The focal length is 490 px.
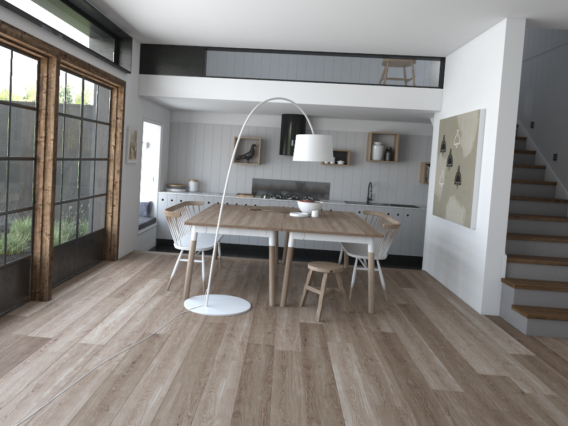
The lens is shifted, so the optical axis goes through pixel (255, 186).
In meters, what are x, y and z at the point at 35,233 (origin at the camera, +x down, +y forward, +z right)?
(0.42, 4.36, -1.96)

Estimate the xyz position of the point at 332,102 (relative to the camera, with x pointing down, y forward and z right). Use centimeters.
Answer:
(-111, 650, 101)

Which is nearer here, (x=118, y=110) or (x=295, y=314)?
(x=295, y=314)

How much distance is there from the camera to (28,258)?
14.1ft

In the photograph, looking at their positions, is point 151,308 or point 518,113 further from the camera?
point 518,113

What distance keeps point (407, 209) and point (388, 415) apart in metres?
5.44

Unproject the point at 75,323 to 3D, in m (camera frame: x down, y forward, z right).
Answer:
(1.08, 3.88, -1.42)

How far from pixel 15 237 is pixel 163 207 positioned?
402 cm

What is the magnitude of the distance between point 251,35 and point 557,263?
406 cm

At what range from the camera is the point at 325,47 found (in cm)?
623

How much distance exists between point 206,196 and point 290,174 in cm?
152

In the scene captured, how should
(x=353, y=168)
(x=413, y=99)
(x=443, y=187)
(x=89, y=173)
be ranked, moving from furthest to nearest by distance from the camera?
(x=353, y=168)
(x=413, y=99)
(x=443, y=187)
(x=89, y=173)

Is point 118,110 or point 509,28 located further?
point 118,110

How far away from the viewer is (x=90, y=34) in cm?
528

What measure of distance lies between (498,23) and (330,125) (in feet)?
12.5

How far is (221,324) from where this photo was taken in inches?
160

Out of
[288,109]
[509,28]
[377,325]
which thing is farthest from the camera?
[288,109]

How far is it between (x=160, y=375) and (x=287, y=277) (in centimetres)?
184

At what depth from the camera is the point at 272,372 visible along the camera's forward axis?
126 inches

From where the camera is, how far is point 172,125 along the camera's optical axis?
28.1 feet

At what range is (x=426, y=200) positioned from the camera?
8.35m

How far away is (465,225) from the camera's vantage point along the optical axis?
5.16 m

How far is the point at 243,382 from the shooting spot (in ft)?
9.95
